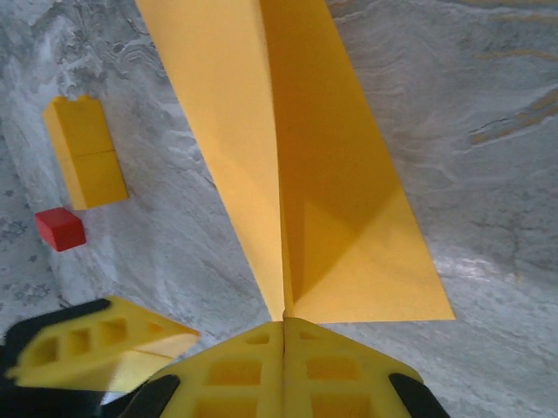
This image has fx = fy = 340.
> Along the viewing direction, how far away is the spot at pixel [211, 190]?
About 19.1 cm
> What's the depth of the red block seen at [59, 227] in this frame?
About 35.8 cm
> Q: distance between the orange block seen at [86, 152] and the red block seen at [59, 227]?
About 15.9 cm
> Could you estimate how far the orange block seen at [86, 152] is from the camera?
About 24.5 cm
